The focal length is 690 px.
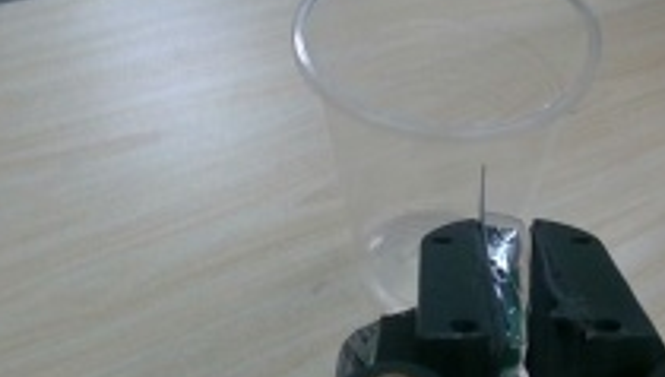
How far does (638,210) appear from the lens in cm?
23.6

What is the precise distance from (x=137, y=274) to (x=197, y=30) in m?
0.131

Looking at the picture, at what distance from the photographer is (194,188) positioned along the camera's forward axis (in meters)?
0.259

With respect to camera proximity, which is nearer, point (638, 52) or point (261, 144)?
point (261, 144)

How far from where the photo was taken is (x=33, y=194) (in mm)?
262

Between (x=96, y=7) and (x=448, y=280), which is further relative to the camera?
(x=96, y=7)

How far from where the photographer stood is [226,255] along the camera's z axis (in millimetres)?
238

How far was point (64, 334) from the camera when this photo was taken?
0.730 ft

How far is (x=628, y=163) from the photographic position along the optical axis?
0.251 m

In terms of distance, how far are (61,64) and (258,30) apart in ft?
0.266

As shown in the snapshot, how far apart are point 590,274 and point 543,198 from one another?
0.534ft

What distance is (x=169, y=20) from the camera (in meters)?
0.328

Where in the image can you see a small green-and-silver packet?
[508,283]

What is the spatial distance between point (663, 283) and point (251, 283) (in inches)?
5.38

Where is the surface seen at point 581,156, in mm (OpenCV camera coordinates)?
(96, -13, 256)

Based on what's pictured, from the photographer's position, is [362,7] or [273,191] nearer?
[362,7]

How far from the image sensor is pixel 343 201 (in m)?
0.250

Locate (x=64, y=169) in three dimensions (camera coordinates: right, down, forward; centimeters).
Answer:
(-9.5, -0.6, 27.0)
